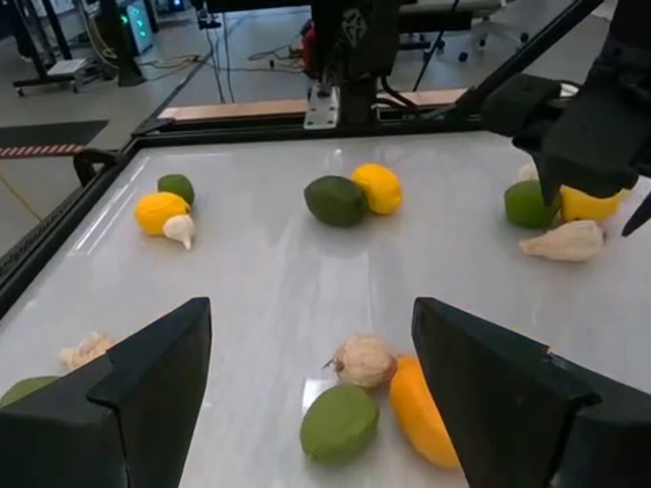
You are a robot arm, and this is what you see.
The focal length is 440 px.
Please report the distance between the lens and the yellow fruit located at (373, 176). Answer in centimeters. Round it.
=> 49 cm
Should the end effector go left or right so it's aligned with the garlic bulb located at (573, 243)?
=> Right
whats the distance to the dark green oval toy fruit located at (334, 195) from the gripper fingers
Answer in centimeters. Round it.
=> 38 cm
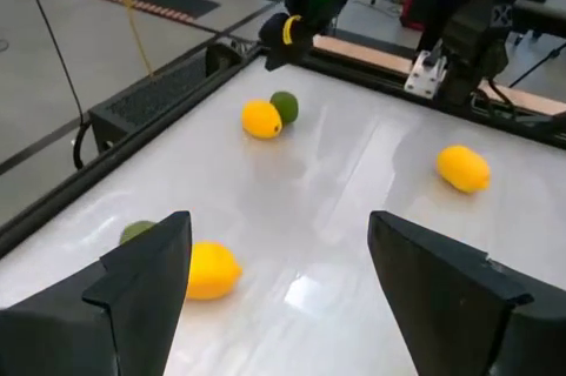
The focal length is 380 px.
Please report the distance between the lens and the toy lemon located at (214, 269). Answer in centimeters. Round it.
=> 35 cm
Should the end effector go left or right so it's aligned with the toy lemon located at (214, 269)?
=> Left
